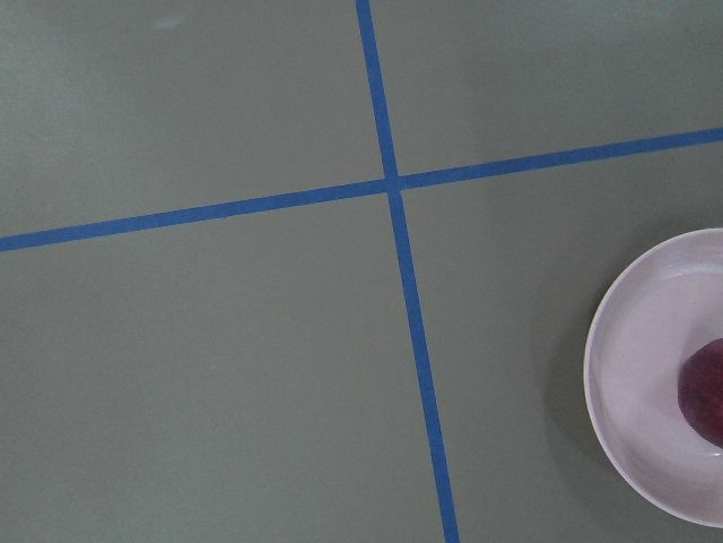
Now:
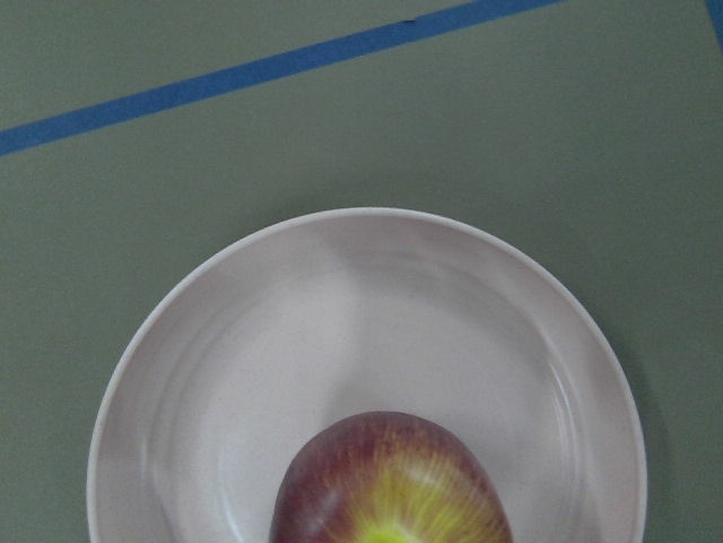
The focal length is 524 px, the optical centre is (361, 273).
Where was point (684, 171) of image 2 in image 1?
out of view
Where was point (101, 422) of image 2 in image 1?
[594, 323]
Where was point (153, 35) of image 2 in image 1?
[603, 115]
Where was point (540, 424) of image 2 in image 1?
out of view
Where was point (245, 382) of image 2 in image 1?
[644, 316]
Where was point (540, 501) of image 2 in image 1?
out of view
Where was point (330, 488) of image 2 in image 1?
out of view
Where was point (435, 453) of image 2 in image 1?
out of view
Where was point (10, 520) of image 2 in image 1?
[501, 377]
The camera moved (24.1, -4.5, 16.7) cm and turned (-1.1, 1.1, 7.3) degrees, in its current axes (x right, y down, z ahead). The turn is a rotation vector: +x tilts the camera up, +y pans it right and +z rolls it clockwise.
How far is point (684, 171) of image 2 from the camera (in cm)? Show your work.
In image 1: out of view, so can't triangulate
Estimated depth ≈ 22.2 cm
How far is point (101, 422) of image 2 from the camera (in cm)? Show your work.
In image 1: (594, 323)
Lens distortion: small
Corrected for the turn = (594, 323) rotated by (1.1, -1.1, -7.3) degrees = (586, 283)
Disparity in x = 586 − 101 = 485 px
Pixels from centre = 586 − 361 = 225 px
Depth = (focal length × move right − pixels from centre × move ahead) / disparity = (524 × 24.1 − 225 × 16.7) / 485 = (12628.4 − 3757.5) / 485 = 8870.9 / 485 = 18.3 cm
